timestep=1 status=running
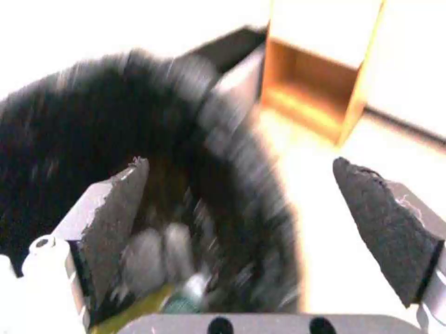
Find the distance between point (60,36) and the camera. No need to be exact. about 46 centimeters
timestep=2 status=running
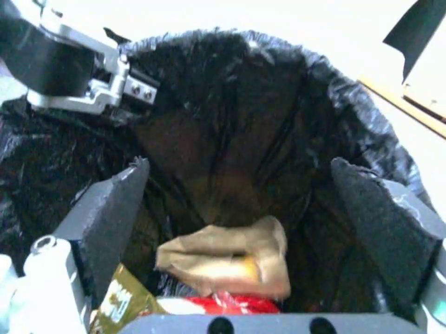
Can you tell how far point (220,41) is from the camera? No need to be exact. about 19 centimeters
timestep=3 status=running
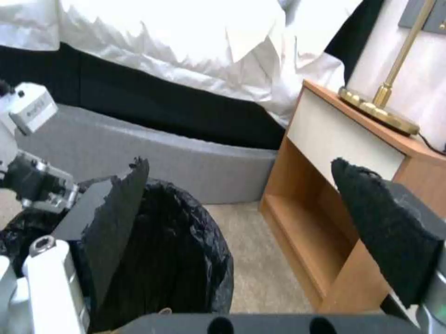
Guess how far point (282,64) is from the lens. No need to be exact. about 73 centimeters
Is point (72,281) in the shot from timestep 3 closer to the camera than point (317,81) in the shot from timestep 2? yes
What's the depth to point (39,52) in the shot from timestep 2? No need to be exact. about 15 centimeters
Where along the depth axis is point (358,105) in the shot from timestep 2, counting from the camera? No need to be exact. about 17 centimeters
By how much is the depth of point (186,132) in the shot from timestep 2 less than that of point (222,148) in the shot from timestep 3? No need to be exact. 58 centimeters
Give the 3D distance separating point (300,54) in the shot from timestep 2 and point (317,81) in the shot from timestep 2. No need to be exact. about 2 centimeters
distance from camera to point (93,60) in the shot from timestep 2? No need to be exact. about 16 centimeters
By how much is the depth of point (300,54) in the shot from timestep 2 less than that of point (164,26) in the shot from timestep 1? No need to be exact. 44 centimeters
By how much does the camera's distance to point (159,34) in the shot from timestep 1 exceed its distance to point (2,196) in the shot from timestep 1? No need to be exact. about 44 centimeters
